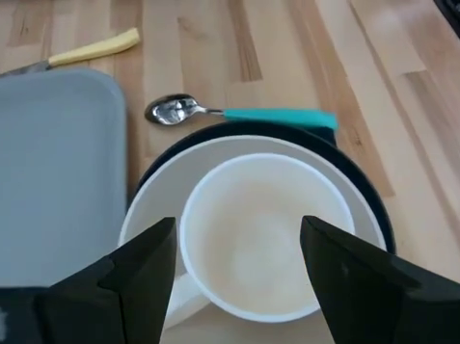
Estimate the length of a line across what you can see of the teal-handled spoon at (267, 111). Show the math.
Physical size ≈ 18.9 cm
Endpoints: (147, 108), (333, 113)
Size in pixels = √((333 − 147)² + (113 − 108)²) = 186 px
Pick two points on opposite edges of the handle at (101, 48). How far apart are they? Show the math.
Physical size ≈ 10.9 cm
Endpoints: (51, 66), (139, 35)
Size in pixels = √((139 − 51)² + (66 − 35)²) = 93 px
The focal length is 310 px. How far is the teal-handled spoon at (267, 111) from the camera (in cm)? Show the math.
Depth = focal length × physical size ÷ size in pixels = 310 × 18.9 ÷ 186 = 31.5 cm
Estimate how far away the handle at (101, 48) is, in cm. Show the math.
Depth = focal length × physical size ÷ size in pixels = 310 × 10.9 ÷ 93 = 36.3 cm
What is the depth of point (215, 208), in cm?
17.5
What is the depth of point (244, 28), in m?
0.381
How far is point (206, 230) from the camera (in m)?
0.172
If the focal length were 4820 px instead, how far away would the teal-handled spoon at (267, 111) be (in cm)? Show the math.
Depth = focal length × physical size ÷ size in pixels = 4820 × 18.9 ÷ 186 = 489.8 cm
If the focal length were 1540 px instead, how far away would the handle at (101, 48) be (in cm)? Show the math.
Depth = focal length × physical size ÷ size in pixels = 1540 × 10.9 ÷ 93 = 180.5 cm
